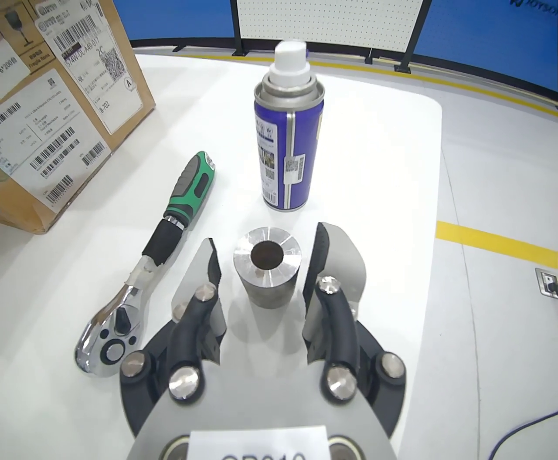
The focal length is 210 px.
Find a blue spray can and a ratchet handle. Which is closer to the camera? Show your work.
Blue spray can: at (289, 95), depth: about 11.9 cm
Ratchet handle: at (196, 177), depth: about 18.7 cm
Depths: 11.9 < 18.7
Answer: blue spray can
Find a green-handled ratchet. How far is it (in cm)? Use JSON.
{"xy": [113, 333], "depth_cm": 12.7}
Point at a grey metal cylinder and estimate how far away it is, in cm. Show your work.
Location: (266, 259)
Endpoints: (233, 259), (297, 274)
Apparent span = sqrt((297 - 233)^2 + (274 - 259)^2) = 66 px
Real span: about 3.6 cm
Distance from the camera = focal length * real span / apparent span = 210 * 3.6 / 66 = 11.5 cm
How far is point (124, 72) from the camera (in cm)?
23.7
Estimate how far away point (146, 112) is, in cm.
28.1
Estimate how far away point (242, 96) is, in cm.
30.4
